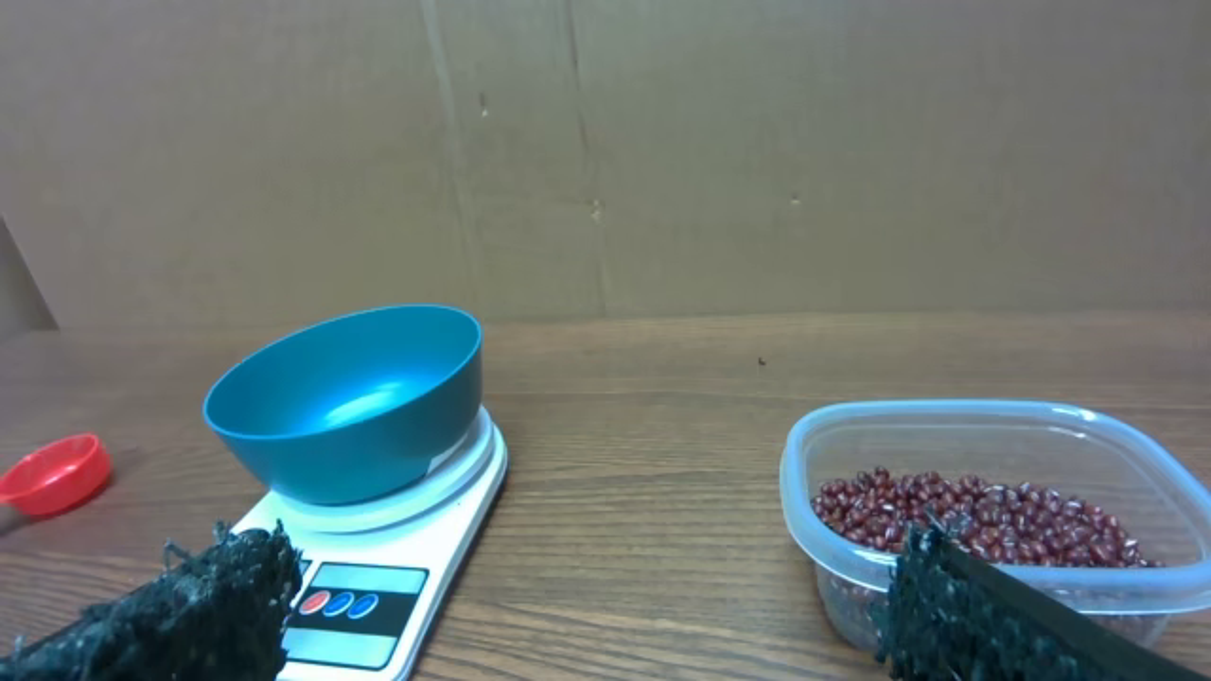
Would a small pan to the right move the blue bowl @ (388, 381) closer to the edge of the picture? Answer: yes
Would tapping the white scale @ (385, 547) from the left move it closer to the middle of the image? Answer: yes
